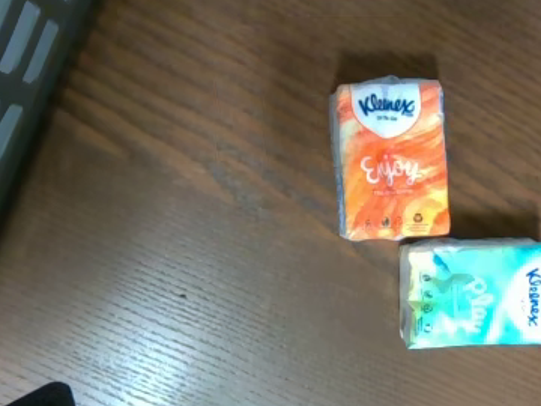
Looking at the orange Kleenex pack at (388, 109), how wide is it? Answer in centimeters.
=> 5.4
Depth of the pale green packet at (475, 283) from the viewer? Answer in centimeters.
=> 23.7
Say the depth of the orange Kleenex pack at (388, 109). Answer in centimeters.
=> 22.9
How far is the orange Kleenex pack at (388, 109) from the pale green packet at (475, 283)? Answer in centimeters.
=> 9.4
